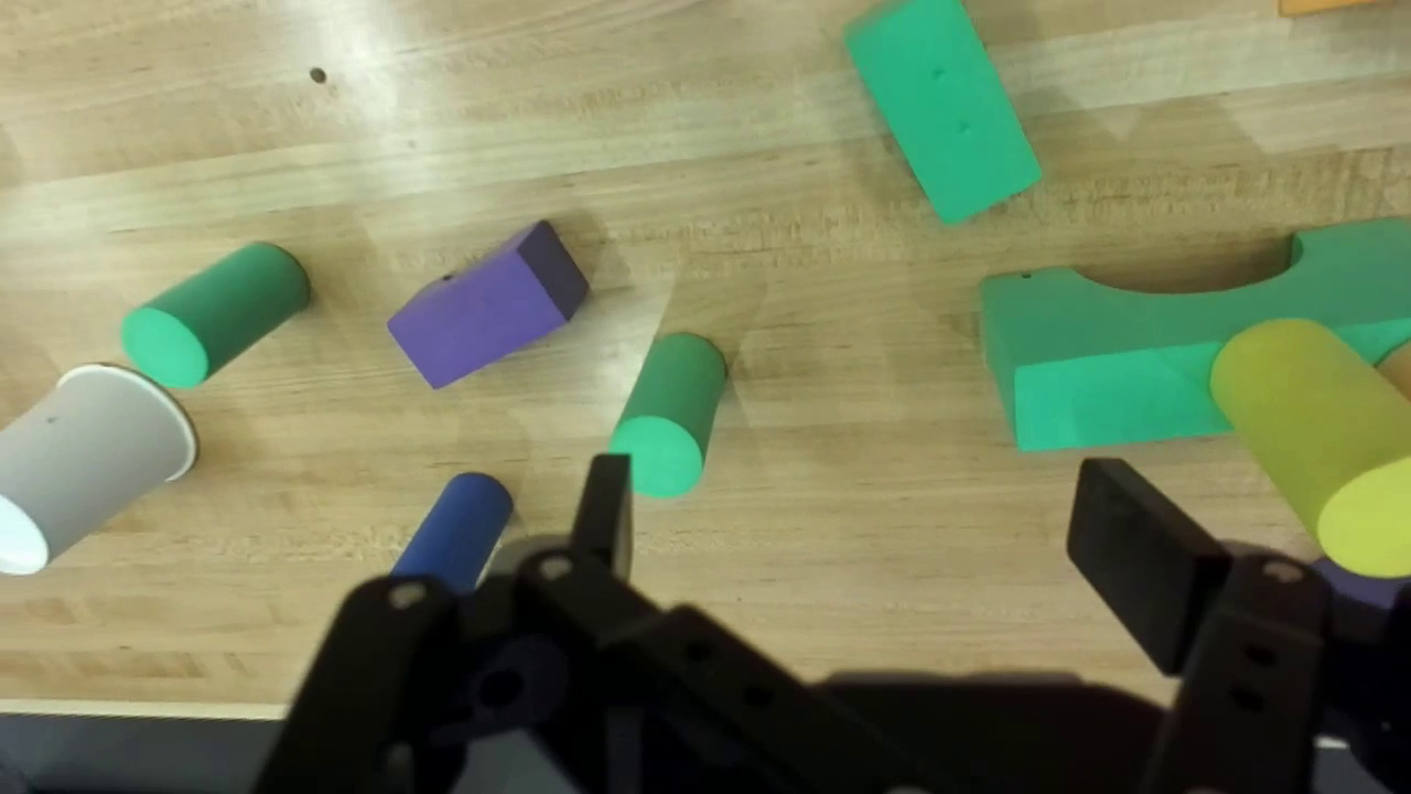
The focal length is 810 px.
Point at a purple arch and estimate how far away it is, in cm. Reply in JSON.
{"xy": [484, 315], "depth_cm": 33.8}
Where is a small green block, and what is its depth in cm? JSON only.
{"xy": [943, 110], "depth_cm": 27.4}
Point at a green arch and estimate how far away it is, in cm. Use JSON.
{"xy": [1115, 385], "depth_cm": 27.5}
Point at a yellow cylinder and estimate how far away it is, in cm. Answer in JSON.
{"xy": [1316, 441], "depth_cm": 21.0}
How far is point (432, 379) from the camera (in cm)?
36.1
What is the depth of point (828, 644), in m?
0.469
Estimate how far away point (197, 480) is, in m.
0.474
